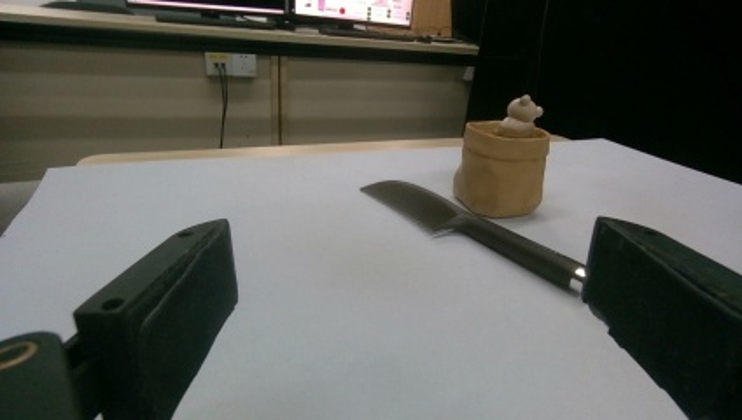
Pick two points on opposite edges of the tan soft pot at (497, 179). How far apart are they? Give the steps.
Actual size ≈ 7.3 cm
Opposite edges: (463, 164), (542, 176)
Apparent size = √((542 − 463)² + (176 − 164)²) = 80 px
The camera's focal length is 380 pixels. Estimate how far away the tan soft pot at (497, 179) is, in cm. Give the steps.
Depth = focal length × actual size / apparent size = 380 × 7.3 / 80 = 34.7 cm
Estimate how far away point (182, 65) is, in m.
1.27
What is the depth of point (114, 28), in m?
1.14
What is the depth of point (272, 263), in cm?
26.7
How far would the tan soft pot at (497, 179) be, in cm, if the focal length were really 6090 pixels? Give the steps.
Depth = focal length × actual size / apparent size = 6090 × 7.3 / 80 = 555.7 cm
